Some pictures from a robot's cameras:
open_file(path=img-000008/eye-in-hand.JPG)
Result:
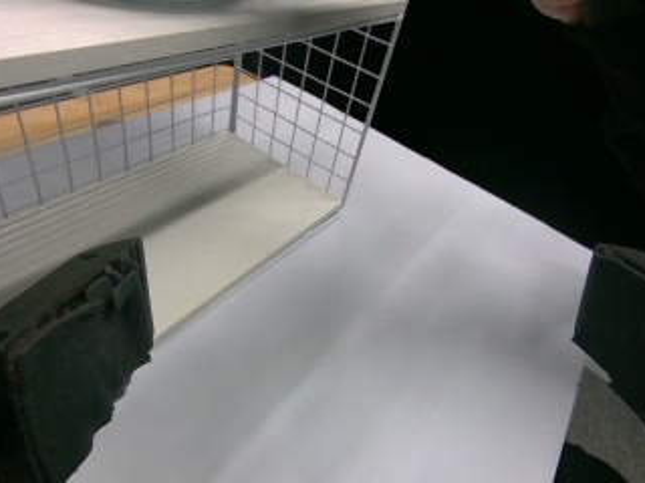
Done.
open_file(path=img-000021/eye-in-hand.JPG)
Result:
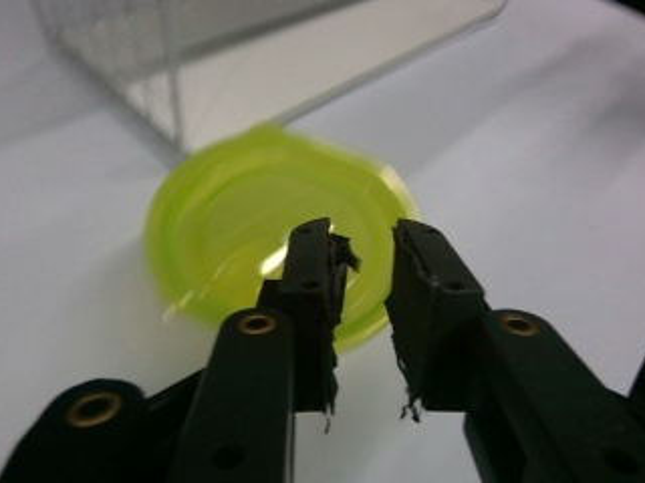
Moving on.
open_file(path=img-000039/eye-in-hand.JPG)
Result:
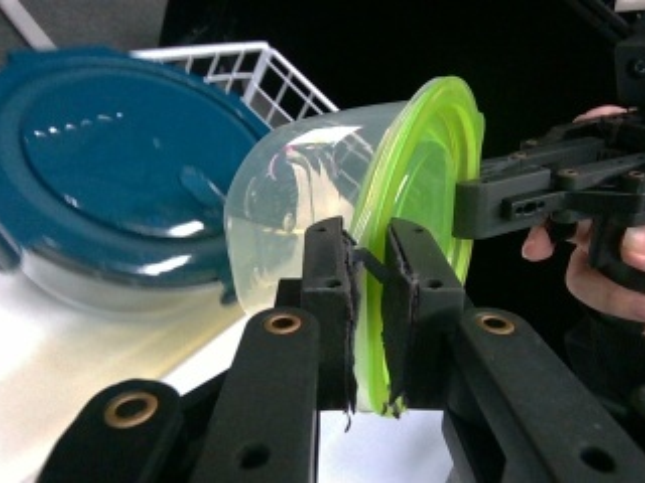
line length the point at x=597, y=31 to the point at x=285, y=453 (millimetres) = 1142
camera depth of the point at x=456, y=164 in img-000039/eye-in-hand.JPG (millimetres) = 174
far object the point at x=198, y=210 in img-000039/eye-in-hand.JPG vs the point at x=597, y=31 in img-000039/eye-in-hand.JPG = point at x=597, y=31 in img-000039/eye-in-hand.JPG
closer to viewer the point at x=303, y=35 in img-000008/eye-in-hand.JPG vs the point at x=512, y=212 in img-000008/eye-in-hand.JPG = point at x=303, y=35 in img-000008/eye-in-hand.JPG
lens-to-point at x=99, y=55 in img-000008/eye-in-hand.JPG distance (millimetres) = 150
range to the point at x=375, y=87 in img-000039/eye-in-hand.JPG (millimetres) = 1225
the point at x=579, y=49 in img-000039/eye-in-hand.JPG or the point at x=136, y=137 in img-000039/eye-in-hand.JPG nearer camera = point at x=136, y=137 in img-000039/eye-in-hand.JPG
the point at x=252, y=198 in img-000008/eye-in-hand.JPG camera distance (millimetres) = 403
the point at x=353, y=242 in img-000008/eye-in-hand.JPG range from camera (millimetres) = 412
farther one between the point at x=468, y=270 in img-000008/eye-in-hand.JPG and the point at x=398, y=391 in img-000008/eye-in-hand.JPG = point at x=468, y=270 in img-000008/eye-in-hand.JPG
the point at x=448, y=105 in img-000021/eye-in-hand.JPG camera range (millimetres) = 346
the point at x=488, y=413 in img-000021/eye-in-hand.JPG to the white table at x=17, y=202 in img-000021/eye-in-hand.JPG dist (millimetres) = 248
